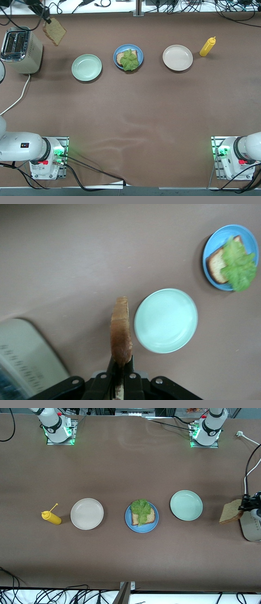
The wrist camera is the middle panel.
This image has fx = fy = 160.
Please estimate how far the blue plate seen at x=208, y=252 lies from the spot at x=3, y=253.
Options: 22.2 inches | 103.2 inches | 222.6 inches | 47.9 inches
22.2 inches
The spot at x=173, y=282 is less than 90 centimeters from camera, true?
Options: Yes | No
Yes
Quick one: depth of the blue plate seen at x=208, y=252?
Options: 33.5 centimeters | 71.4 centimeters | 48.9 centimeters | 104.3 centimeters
48.9 centimeters
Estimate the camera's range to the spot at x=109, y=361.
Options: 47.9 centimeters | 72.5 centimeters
47.9 centimeters
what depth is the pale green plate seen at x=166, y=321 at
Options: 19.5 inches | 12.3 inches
19.5 inches
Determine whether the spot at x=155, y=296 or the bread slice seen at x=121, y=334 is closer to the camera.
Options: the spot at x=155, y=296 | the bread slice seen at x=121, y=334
the bread slice seen at x=121, y=334
